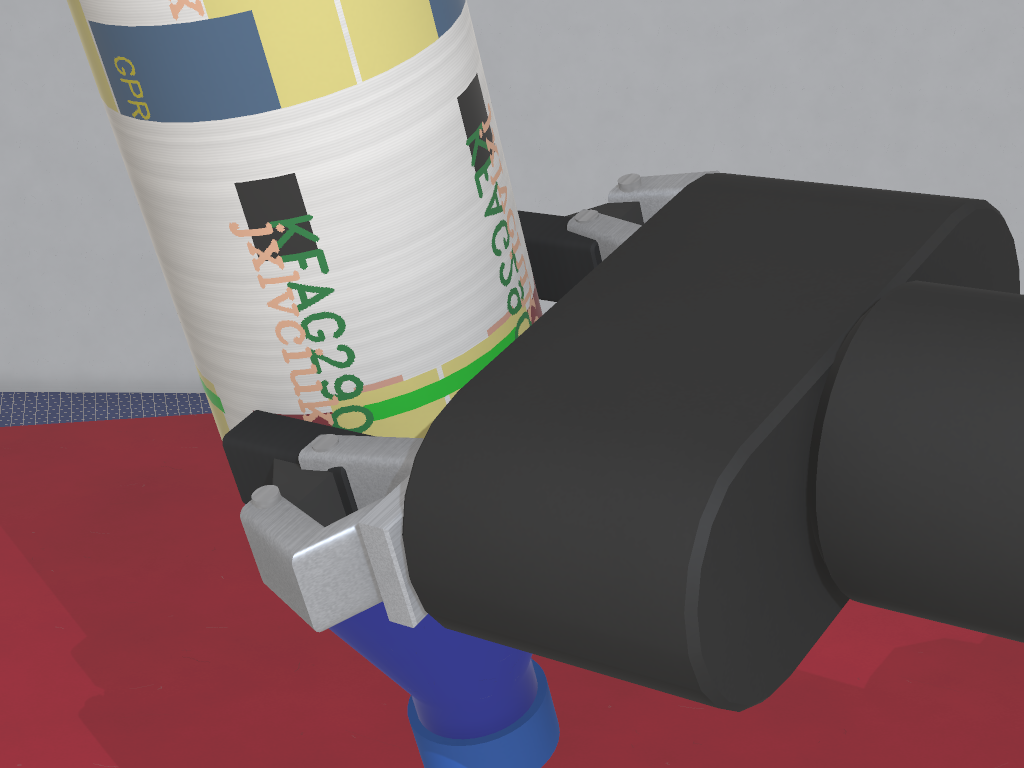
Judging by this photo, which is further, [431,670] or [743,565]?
[431,670]

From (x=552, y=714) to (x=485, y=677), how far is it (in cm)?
3.0

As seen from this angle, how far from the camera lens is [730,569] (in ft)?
0.882

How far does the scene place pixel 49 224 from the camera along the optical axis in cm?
320.0

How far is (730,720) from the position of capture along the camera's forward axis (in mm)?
632

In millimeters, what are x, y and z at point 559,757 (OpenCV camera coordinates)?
(15, 117, 609)

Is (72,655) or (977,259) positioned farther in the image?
(72,655)

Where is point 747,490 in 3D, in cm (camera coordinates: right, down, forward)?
(3.3, 1.5, 26.9)

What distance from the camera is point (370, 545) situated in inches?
11.65

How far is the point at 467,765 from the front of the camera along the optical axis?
1.298ft

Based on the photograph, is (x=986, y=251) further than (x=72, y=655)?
No

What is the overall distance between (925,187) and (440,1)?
2942mm

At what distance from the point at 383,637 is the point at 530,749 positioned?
52 mm

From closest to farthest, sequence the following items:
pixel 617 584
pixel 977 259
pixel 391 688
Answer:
pixel 617 584 → pixel 977 259 → pixel 391 688

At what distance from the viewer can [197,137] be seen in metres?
0.307

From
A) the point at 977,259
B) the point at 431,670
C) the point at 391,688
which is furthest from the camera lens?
the point at 391,688

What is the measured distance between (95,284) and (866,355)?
3.050m

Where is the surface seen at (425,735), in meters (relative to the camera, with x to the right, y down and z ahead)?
(-0.018, 0.072, 0.398)

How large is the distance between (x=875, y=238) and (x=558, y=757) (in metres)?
0.333

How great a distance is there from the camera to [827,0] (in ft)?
10.071

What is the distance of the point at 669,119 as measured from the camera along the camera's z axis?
123.33 inches

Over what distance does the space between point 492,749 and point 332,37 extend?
160 millimetres

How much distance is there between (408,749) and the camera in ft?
2.013
